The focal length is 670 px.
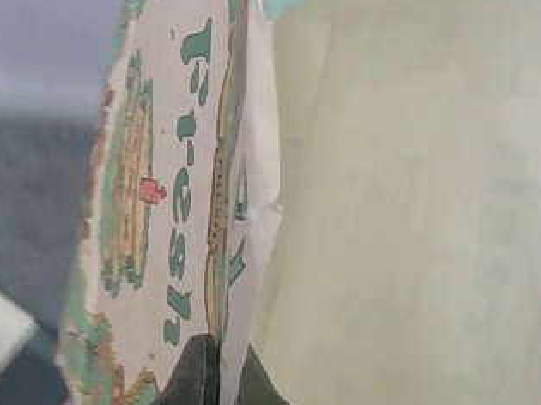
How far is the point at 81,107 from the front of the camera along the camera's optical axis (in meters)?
0.642

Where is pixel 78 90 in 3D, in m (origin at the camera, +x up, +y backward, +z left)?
(0.105, -0.632, 0.181)

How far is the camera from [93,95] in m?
0.638

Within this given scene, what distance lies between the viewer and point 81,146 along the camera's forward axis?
2.045 ft

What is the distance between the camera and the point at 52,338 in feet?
1.712

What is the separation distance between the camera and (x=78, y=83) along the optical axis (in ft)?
2.052

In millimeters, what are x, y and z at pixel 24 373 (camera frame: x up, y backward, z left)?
(-132, -502, 191)

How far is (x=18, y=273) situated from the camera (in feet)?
1.769

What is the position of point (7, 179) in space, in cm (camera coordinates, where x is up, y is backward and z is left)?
(2.0, -57.5, 22.9)

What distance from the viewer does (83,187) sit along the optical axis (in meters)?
0.602

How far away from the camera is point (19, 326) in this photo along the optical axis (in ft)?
1.691

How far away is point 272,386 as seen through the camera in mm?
110
